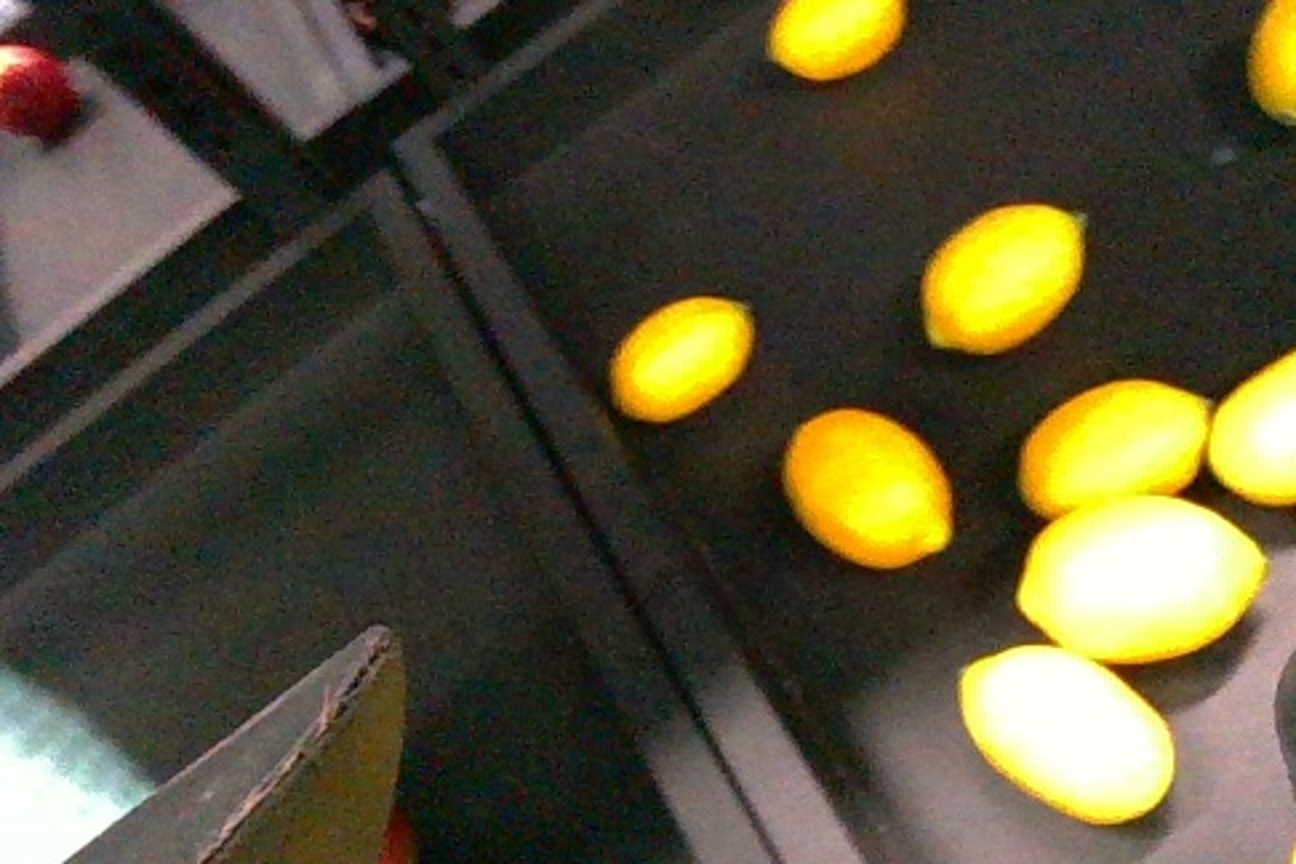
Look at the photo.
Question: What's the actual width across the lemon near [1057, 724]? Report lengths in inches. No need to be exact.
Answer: approx. 2 in

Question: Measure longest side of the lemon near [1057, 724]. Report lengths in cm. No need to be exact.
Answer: approx. 8 cm

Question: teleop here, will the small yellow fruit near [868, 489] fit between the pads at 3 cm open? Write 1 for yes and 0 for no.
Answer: 0

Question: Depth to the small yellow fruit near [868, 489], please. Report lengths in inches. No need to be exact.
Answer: approx. 19 in

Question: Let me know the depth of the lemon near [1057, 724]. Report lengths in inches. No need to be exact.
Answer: approx. 16 in

